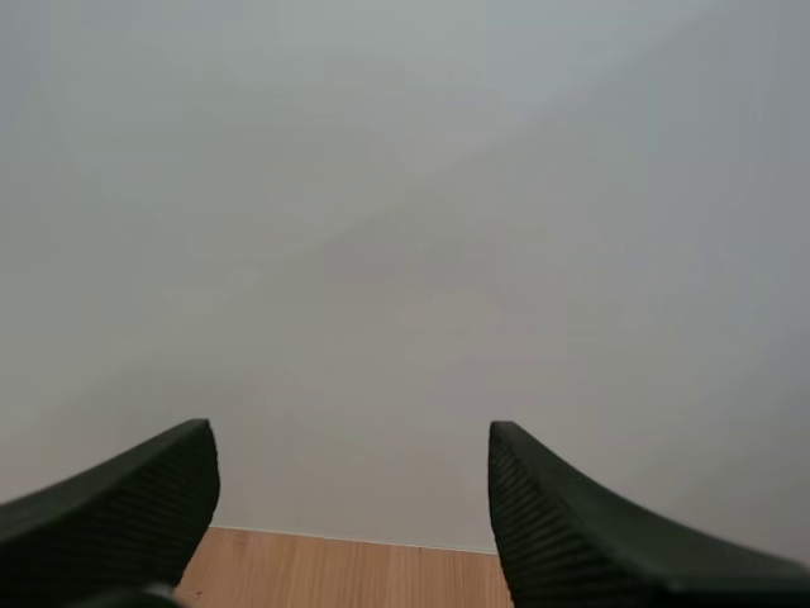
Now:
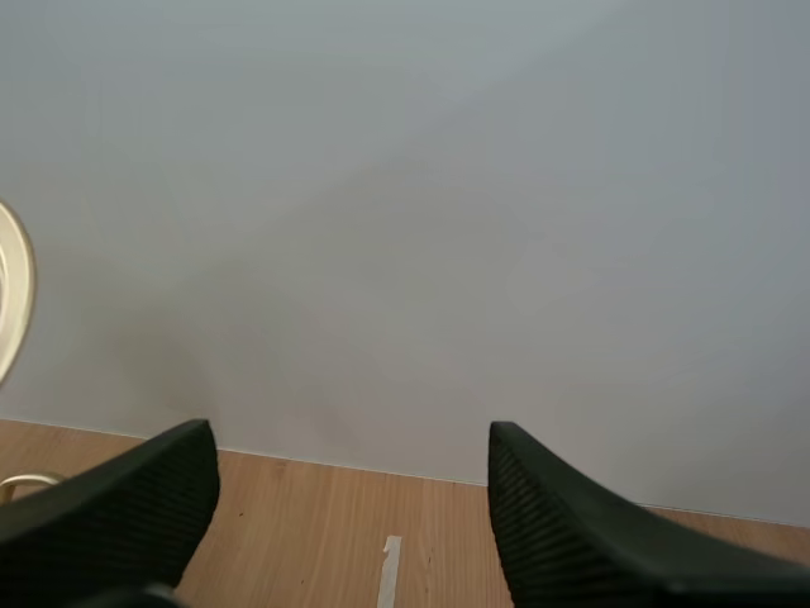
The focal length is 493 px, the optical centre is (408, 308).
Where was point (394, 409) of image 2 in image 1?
[357, 476]
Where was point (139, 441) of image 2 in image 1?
hidden
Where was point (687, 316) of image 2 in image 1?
[633, 378]
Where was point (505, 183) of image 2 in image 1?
[456, 259]
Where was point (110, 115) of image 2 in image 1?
[76, 198]
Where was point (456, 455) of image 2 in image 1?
[421, 520]
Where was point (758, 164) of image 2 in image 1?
[682, 242]
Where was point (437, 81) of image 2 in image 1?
[389, 170]
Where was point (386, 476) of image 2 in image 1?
[352, 545]
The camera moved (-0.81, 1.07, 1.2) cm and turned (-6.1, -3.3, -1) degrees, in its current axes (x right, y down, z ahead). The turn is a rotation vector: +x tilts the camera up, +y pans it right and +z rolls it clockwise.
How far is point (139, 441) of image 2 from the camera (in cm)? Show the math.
Same point in image 1: hidden, so can't triangulate
Estimated depth ~ 46.0 cm
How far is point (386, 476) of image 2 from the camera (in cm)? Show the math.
Same point in image 1: (352, 545)
Lens distortion: small
With the camera's turn undone = (352, 545) rotated by (6.1, 3.3, 1) degrees = (379, 482)
Disparity in x = 379 - 386 = -7 px, too small to triangulate
Estimated depth ~ 44.7 cm
